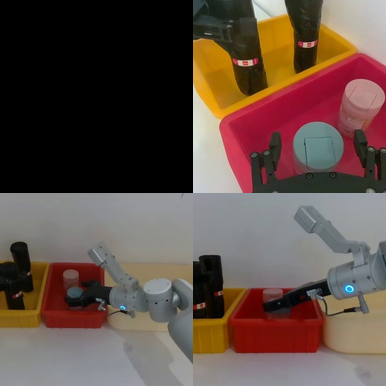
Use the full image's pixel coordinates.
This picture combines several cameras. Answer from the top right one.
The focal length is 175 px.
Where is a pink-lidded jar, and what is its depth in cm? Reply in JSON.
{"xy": [360, 104], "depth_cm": 20.1}
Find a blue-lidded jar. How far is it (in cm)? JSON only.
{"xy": [318, 151], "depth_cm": 16.0}
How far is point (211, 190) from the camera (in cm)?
21.4
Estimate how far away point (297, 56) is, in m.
0.30
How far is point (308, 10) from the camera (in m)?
0.24
